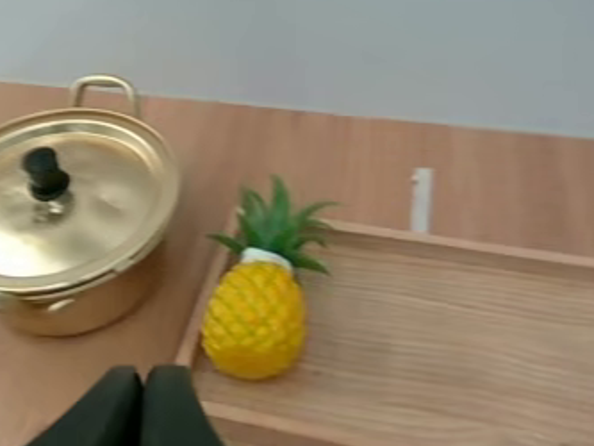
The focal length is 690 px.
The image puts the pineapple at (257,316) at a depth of 38.5 cm.
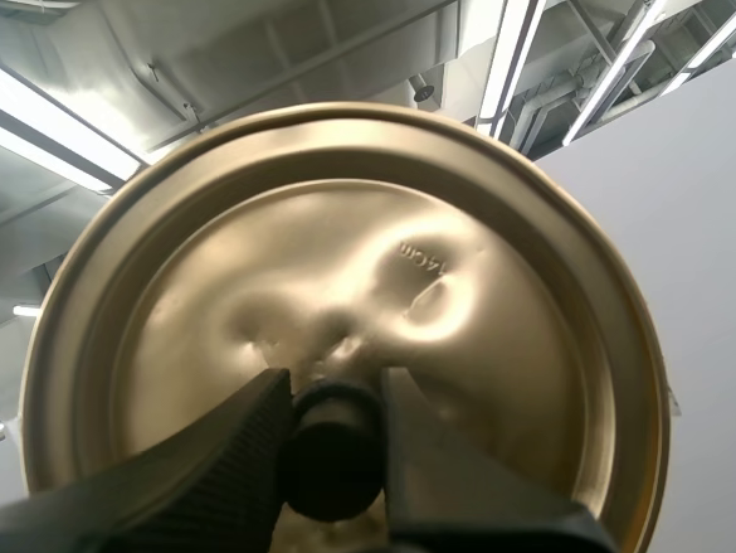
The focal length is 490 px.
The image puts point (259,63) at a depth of 202.0 cm.
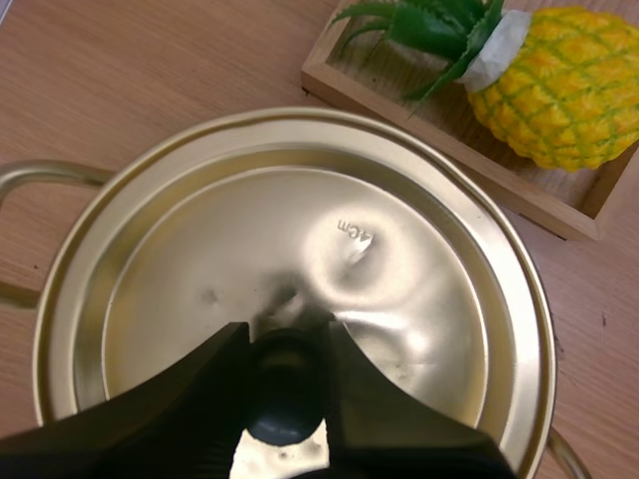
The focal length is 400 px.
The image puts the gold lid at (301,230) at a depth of 13.6 cm.
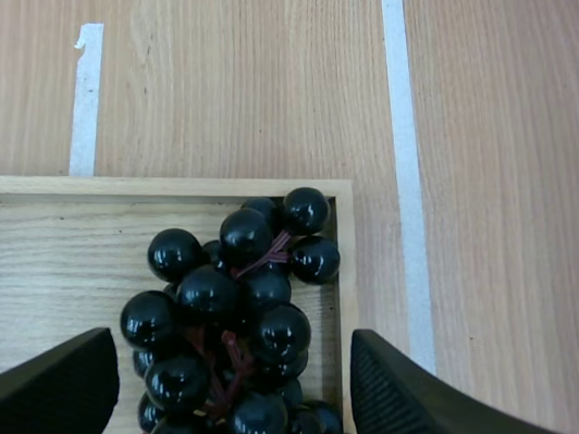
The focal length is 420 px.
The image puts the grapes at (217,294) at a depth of 14.3 cm.
